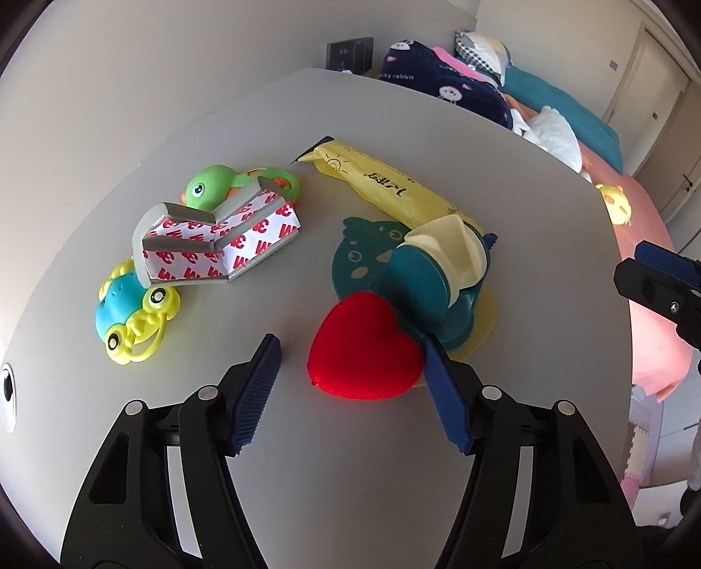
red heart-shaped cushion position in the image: (362, 348)
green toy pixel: (210, 186)
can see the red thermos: 0
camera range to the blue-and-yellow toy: 9.5 cm
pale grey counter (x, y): (504, 166)
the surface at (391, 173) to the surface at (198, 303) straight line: 14.1 cm
